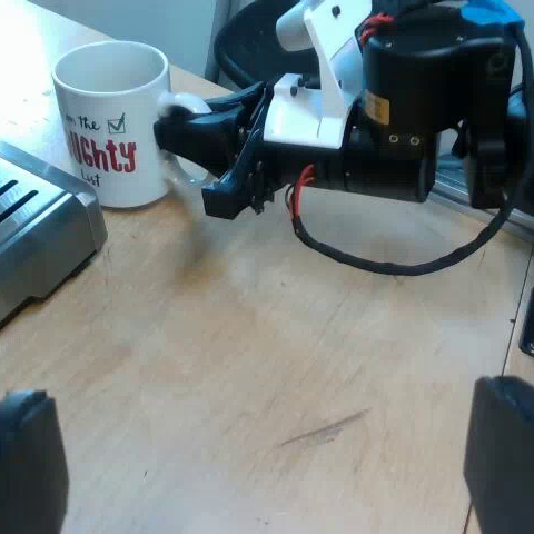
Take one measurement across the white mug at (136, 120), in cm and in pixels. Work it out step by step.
Actual span ≈ 12.0 cm
Opposite edges: (119, 42), (155, 200)
Span in the image = √((155 - 119)² + (200 - 42)²) = 162 px
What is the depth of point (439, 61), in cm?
33.1
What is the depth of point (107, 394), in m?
0.405
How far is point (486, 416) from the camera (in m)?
0.110
